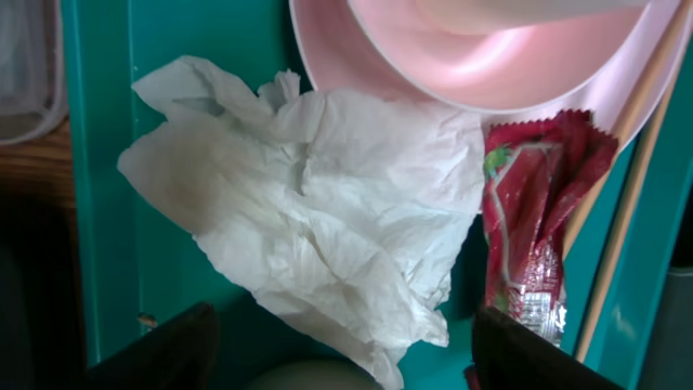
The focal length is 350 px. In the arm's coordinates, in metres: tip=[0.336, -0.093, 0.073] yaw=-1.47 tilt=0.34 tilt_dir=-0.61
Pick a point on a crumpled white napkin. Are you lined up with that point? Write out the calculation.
Crumpled white napkin: pixel (314, 206)
Going straight down, the gripper lands at: (317, 252)
Offset right in the image ≈ -0.001 m
Offset up in the image ≈ 0.020 m
Image right, in the arm's axes = (cos(yaw), sin(yaw)) = (cos(-1.47), sin(-1.47)) = (0.101, -0.995)
Image up, in the arm's axes = (-sin(yaw), cos(yaw)) = (0.995, 0.101)
Move = offset right * image right + offset up * image up = -0.001 * (0.101, -0.995) + 0.020 * (0.995, 0.101) = (0.020, 0.003) m
Target = tip + move = (0.336, -0.093) + (0.020, 0.003) = (0.356, -0.090) m
Distance to move = sqrt(0.020^2 + 0.003^2) = 0.02022 m
Lined up (within 0.02 m)? 0.02022 >= 0.02, so no
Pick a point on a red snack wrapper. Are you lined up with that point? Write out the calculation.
Red snack wrapper: pixel (530, 217)
Going straight down, the gripper lands at: (317, 252)
Offset right in the image ≈ 0.085 m
Offset up in the image ≈ 0.017 m
Image right, in the arm's axes = (cos(yaw), sin(yaw)) = (cos(-1.47), sin(-1.47)) = (0.101, -0.995)
Image up, in the arm's axes = (-sin(yaw), cos(yaw)) = (0.995, 0.101)
Move = offset right * image right + offset up * image up = 0.085 * (0.101, -0.995) + 0.017 * (0.995, 0.101) = (0.026, -0.083) m
Target = tip + move = (0.336, -0.093) + (0.026, -0.083) = (0.362, -0.176) m
Distance to move = sqrt(0.026^2 + (-0.083)^2) = 0.087 m
Lined up (within 0.02 m)? 0.087 >= 0.02, so no
